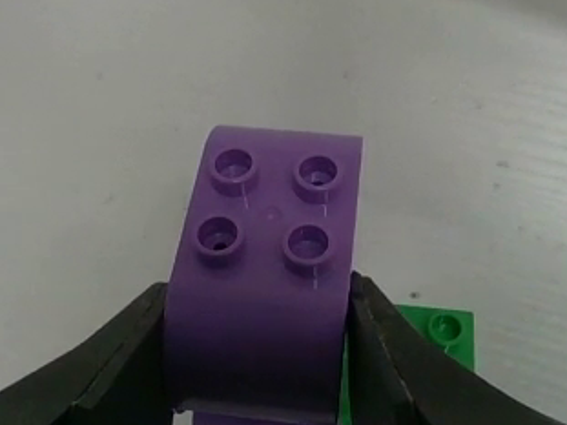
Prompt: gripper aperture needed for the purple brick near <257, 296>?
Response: It measures about 3cm.

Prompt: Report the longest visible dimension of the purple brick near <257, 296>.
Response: That's around 6cm.

